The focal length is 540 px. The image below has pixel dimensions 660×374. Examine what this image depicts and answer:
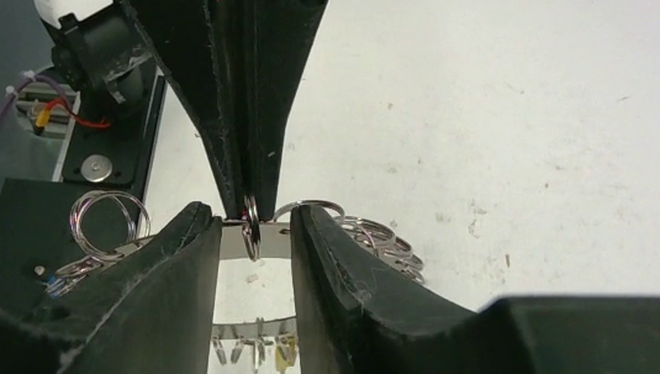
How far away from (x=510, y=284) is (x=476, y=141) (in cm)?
15.2

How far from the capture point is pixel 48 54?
21.81 inches

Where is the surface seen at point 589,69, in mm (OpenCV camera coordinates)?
(300, -138, 654)

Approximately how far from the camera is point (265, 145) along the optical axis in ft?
0.46

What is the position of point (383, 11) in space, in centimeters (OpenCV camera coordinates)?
(6.4, -21.4, 65.1)

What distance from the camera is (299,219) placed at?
13.0 cm

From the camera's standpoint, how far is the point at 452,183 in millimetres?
559

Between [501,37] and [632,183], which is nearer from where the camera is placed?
[632,183]

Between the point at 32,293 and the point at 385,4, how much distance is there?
0.50 meters

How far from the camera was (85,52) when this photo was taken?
405 millimetres

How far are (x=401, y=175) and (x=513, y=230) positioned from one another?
118 millimetres

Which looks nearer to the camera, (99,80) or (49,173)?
(99,80)

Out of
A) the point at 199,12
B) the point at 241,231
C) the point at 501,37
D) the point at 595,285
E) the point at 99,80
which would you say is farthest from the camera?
the point at 501,37

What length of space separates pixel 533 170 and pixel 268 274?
29.6 centimetres

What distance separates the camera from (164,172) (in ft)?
1.69

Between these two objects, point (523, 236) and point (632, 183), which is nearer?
point (523, 236)

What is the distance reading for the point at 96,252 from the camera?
18.04 inches

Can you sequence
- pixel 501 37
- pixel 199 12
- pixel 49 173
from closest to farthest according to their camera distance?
pixel 199 12
pixel 49 173
pixel 501 37

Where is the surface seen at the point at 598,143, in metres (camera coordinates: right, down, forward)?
(0.286, -0.048, 0.608)

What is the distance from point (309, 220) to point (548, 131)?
54.0cm

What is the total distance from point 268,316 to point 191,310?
38.1 centimetres

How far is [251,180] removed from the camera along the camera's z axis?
14.8cm

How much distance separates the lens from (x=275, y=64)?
4.80 inches
